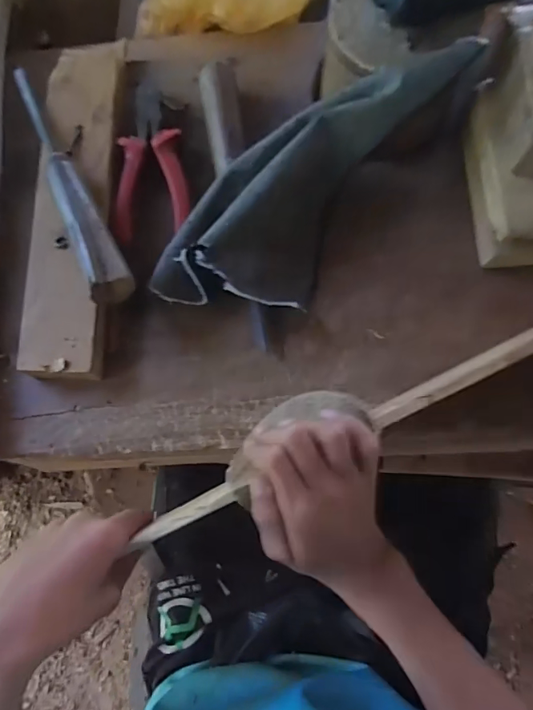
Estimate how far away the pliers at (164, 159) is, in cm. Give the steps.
Edges: (148, 79), (123, 245)
Actual span parallel to the image plane ≈ 13.7 cm
Apparent span = √((148 - 123)² + (245 - 79)²) = 168 px
Focal length ≈ 470 px
Depth = focal length × actual span / apparent span = 470 × 13.7 / 168 = 38.3 cm
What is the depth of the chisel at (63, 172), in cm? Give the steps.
Edges: (21, 68), (113, 304)
Actual span parallel to the image plane ≈ 19.1 cm
Apparent span = √((113 - 21)² + (304 - 68)²) = 253 px
Depth = focal length × actual span / apparent span = 470 × 19.1 / 253 = 35.5 cm
